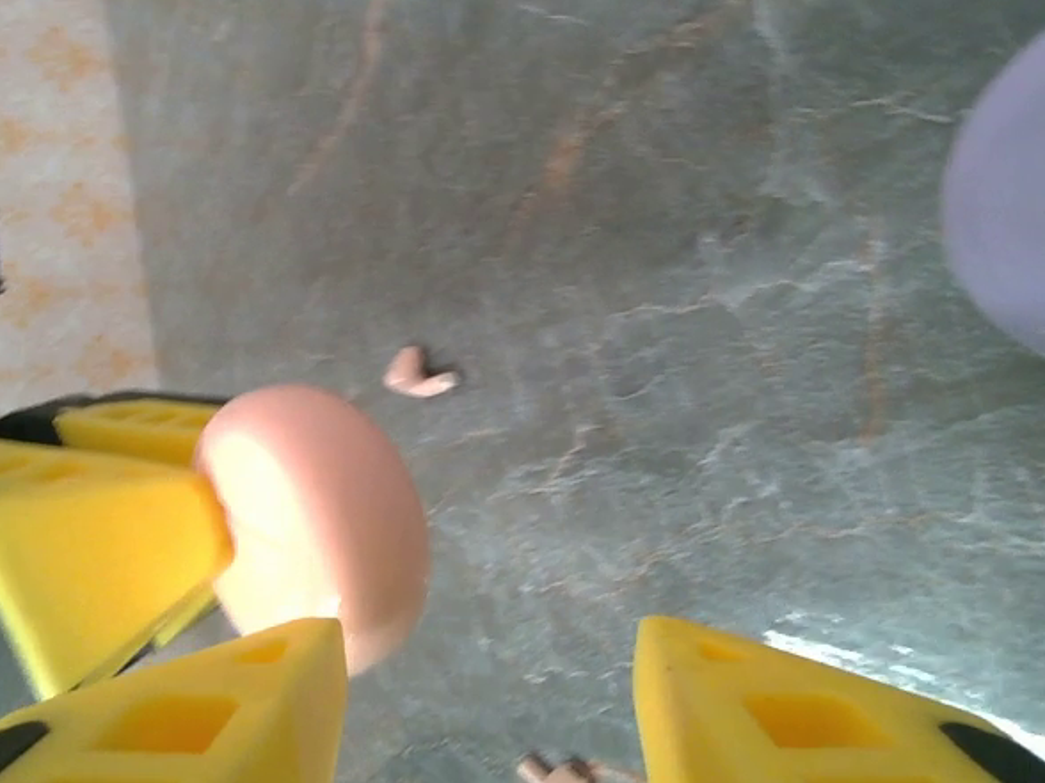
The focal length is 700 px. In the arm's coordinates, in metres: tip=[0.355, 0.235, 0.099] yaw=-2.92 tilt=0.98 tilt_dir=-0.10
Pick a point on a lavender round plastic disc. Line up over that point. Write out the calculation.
Lavender round plastic disc: pixel (996, 196)
Spot straight below the gripper: (818, 516)
Error right in the image ≈ 0.030 m
Error up in the image ≈ 0.060 m
Image right, in the arm's axes = (cos(yaw), sin(yaw)) = (cos(-2.92), sin(-2.92)) = (-0.976, -0.220)
Image up, in the arm's axes = (-sin(yaw), cos(yaw)) = (0.220, -0.976)
Move = error right × image right + error up × image up = 0.030 × (-0.976, -0.220) + 0.060 × (0.220, -0.976) = (-0.016, -0.065) m
Target = tip + move = (0.355, 0.235) + (-0.016, -0.065) = (0.339, 0.170) m
Length of the move = √((-0.016)² + (-0.065)²) = 0.067 m
Lined up before the move (within 0.02 m)? 0.067 ≥ 0.02, so no
